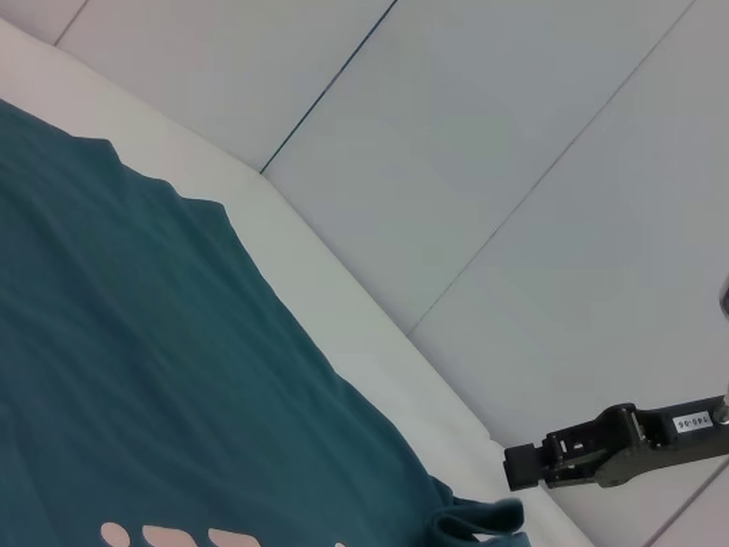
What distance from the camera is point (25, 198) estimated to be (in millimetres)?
539

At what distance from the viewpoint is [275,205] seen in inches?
44.98

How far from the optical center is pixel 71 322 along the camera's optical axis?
1.466ft

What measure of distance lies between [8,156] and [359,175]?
639 mm

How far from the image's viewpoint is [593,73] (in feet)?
3.247

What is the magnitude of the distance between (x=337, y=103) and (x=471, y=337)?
1.384 ft

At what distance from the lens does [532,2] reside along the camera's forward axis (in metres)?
1.053

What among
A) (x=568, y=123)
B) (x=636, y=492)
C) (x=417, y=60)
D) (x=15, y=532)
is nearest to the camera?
(x=15, y=532)

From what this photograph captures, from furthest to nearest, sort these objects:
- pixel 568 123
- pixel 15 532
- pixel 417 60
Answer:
pixel 417 60
pixel 568 123
pixel 15 532

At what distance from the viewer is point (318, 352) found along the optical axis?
2.274 ft

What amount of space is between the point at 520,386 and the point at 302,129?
526mm

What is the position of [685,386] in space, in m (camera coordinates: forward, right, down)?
(0.862, 0.333, 0.118)

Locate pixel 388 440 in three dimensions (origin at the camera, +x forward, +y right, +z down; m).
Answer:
(0.623, 0.018, 0.126)

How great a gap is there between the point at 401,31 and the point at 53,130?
0.615m

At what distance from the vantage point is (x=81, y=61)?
1.000 metres

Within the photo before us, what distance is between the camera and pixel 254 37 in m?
1.114

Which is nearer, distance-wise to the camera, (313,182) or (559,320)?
(559,320)

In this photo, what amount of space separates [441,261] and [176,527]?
73.5 centimetres

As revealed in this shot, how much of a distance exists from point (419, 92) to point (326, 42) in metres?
0.162

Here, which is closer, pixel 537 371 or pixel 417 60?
pixel 537 371

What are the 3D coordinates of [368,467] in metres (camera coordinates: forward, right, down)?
(0.573, 0.003, 0.135)

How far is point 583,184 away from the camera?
0.974m

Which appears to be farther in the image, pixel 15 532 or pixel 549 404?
pixel 549 404
